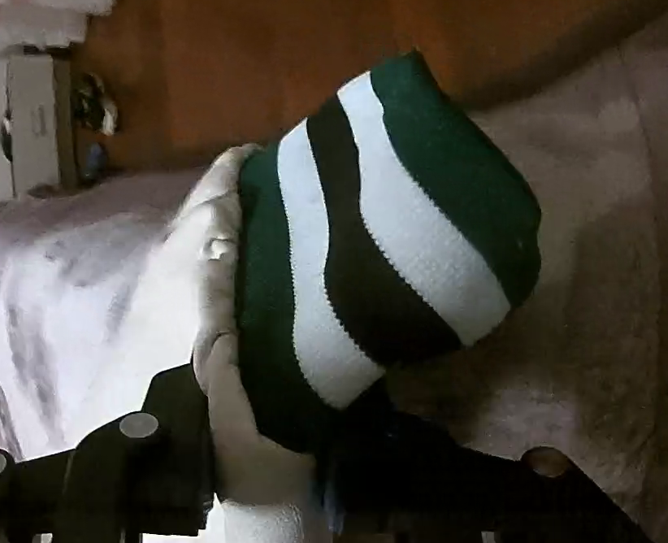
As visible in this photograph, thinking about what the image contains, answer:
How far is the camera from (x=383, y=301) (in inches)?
2.61

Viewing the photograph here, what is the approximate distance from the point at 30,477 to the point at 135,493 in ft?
0.064

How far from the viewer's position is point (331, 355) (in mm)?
73

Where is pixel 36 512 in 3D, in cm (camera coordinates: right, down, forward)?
(-4.3, 3.9, 6.0)

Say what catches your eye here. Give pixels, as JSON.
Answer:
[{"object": "bedside cabinet", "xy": [9, 128]}]

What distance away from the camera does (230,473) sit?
0.080 m

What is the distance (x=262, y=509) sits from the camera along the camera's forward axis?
0.264 feet

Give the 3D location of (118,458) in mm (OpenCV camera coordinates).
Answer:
(-32, 30, 69)

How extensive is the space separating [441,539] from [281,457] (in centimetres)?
3.3

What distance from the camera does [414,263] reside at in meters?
0.064

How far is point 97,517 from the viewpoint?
0.056m

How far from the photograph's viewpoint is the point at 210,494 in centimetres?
7.1

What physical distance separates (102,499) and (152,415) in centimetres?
2.1

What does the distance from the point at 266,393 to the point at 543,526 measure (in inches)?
2.00

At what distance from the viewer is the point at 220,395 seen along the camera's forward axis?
8.4 centimetres
